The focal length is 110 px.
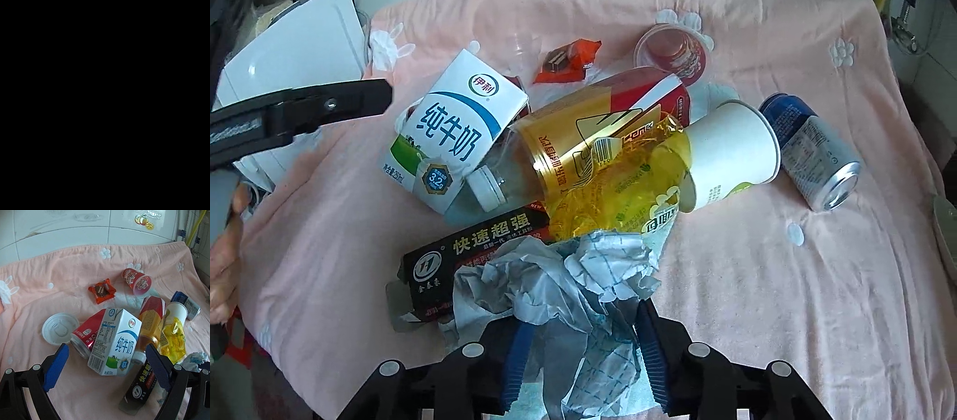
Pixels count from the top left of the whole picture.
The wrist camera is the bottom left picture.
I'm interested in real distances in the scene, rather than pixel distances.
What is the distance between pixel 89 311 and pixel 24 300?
0.245 meters

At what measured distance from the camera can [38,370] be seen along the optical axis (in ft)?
0.207

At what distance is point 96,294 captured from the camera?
336mm

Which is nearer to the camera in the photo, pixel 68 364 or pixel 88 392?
pixel 88 392

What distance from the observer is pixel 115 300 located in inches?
13.90

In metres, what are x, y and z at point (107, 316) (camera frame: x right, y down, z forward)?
(0.004, 0.002, 0.184)

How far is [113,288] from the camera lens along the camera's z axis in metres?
0.332

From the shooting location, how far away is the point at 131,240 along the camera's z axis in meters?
0.344

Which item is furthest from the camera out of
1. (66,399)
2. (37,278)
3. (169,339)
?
(37,278)

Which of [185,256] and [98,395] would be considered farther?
[185,256]

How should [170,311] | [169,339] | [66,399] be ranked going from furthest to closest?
[170,311]
[169,339]
[66,399]

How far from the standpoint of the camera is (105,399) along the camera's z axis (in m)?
0.158

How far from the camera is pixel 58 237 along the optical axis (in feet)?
0.868

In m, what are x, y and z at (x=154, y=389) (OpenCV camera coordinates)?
(0.095, 0.144, 0.158)

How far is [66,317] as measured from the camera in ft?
0.906

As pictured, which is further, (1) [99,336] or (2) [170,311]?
(2) [170,311]

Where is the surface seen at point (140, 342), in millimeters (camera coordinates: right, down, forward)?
(68, 53, 196)

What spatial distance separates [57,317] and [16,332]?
0.446 feet

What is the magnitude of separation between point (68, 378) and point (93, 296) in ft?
0.842

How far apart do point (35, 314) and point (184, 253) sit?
2.148 feet

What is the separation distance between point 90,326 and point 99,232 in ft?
1.038

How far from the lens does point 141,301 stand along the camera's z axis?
0.359 metres

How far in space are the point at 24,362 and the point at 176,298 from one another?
1.577 feet
